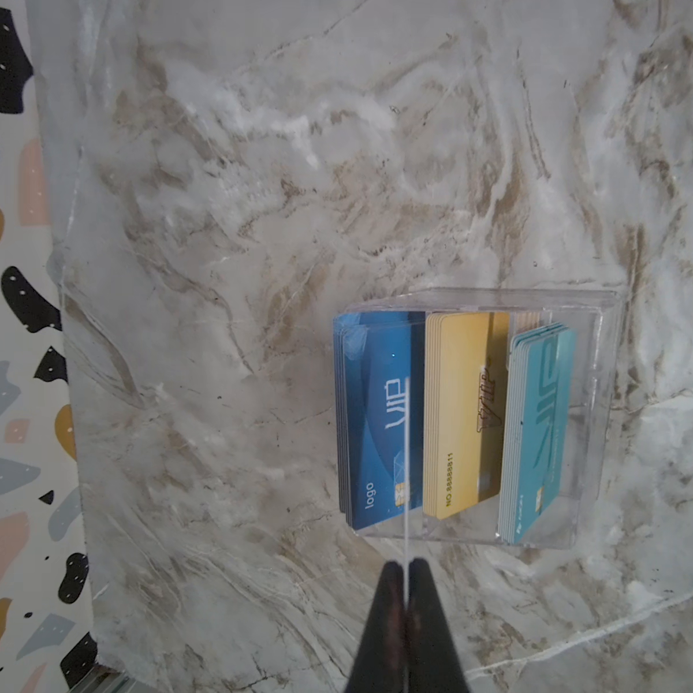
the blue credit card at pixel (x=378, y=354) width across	1.4 inches.
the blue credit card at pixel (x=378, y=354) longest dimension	3.5 inches.
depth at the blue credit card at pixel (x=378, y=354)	6.2 inches.
